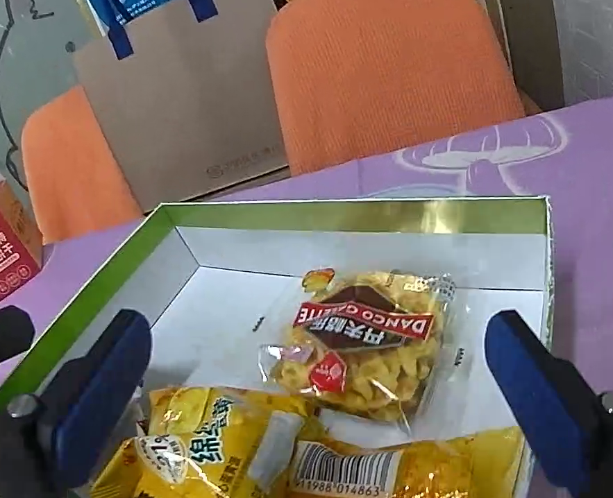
Quick one: depth of the spot at column 255, row 281 (centimeters)?
approximately 31.9 cm
Quick one: depth of the spot at column 212, row 455 (centimeters)?
approximately 14.6 cm
Quick one: depth of the spot at column 318, row 303 (centimeters)?
approximately 23.8 cm
Quick one: depth of the spot at column 464, row 186 (centimeters)?
approximately 31.8 cm
